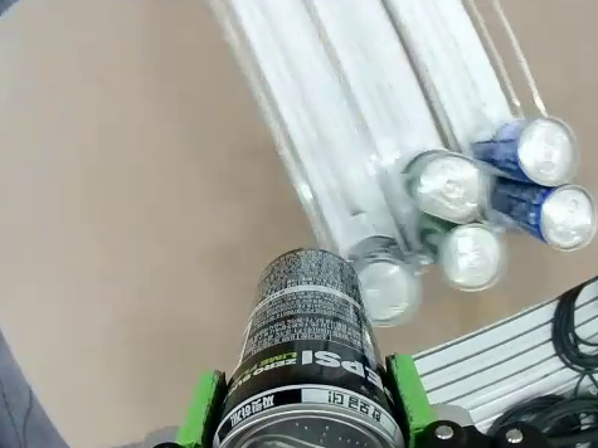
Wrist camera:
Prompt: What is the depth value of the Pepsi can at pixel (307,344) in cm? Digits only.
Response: 12.8

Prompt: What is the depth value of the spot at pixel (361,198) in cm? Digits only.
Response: 45.3

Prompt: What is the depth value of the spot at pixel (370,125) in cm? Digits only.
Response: 44.1

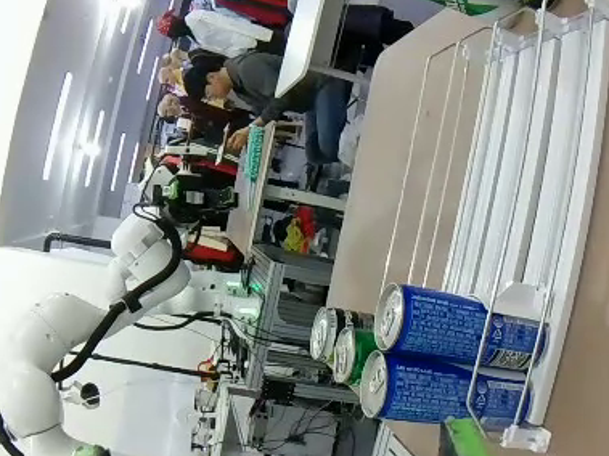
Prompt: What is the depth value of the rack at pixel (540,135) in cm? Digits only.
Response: 50.7

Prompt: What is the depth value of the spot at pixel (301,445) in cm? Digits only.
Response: 322.4

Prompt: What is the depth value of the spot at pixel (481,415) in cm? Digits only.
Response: 42.0

